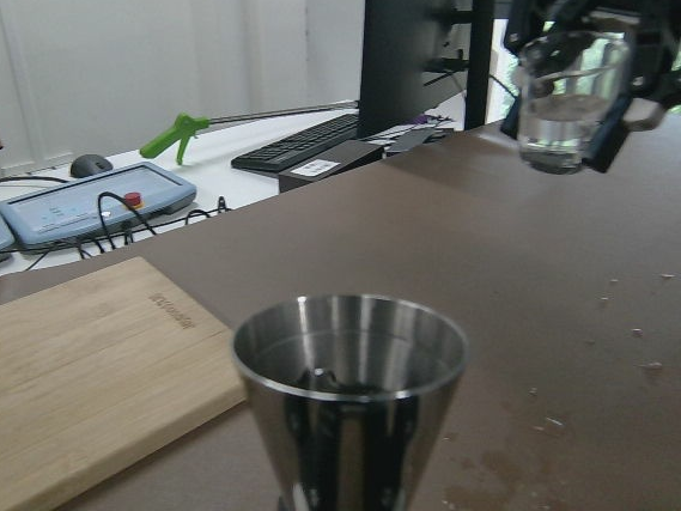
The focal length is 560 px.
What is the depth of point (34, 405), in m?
0.384
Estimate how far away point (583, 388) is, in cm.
40.0
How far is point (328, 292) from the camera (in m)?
0.533
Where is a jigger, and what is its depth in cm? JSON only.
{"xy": [347, 420], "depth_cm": 15.0}
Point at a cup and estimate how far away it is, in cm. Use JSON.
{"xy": [573, 71], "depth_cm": 28.1}
